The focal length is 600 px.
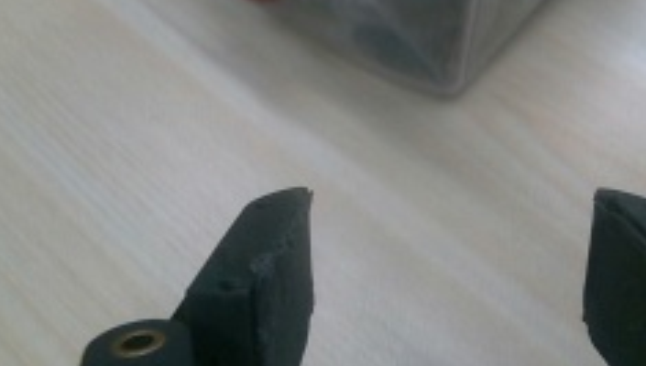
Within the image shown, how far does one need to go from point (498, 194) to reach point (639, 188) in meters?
0.04

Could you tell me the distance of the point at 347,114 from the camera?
18.5cm

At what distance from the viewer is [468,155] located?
0.18 m

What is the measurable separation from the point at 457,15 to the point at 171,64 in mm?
93

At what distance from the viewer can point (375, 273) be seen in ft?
0.52

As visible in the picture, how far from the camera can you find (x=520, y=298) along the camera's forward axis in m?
0.15

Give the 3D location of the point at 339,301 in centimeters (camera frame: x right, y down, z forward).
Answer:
(0.5, 3.0, 15.5)

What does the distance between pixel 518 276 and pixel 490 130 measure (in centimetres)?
4.9

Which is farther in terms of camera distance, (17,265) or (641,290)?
(17,265)

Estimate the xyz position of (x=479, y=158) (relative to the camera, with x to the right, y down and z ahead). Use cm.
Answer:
(4.7, -0.7, 17.7)

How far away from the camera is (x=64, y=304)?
0.16 m

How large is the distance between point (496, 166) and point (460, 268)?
0.04 metres

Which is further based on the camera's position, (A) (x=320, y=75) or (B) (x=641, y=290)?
(A) (x=320, y=75)

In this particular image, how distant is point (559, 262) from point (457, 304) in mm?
32

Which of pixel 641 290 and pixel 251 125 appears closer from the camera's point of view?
pixel 641 290

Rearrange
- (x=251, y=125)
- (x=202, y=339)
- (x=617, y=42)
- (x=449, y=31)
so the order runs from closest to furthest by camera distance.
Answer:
1. (x=202, y=339)
2. (x=449, y=31)
3. (x=251, y=125)
4. (x=617, y=42)

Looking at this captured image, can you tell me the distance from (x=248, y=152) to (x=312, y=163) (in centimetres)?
1.9

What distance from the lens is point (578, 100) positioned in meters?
0.19

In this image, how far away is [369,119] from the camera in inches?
7.27

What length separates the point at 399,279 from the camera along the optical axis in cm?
15.7

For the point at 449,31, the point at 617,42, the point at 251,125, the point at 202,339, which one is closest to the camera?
the point at 202,339

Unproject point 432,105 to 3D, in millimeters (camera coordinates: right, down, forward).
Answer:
(35, -24, 187)

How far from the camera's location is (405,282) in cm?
15.7
